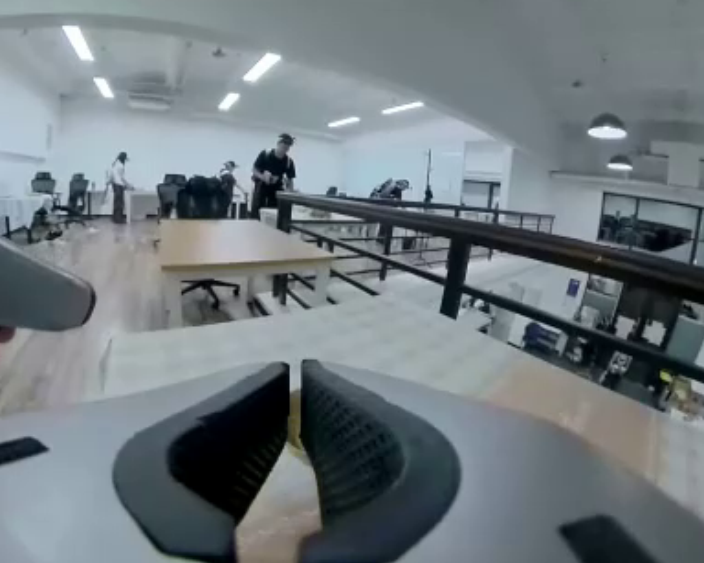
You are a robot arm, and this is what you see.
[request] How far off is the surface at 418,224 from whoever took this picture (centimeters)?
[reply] 106 centimeters from the camera.
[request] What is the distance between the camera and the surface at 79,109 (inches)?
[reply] The surface at 79,109 sits about 116 inches away.
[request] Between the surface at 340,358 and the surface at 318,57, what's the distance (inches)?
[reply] Estimated: 92 inches.
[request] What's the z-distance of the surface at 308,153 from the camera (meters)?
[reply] Estimated at 5.00 meters.
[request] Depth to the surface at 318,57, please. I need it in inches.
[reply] It's about 71 inches away.
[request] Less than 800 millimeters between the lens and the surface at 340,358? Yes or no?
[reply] yes
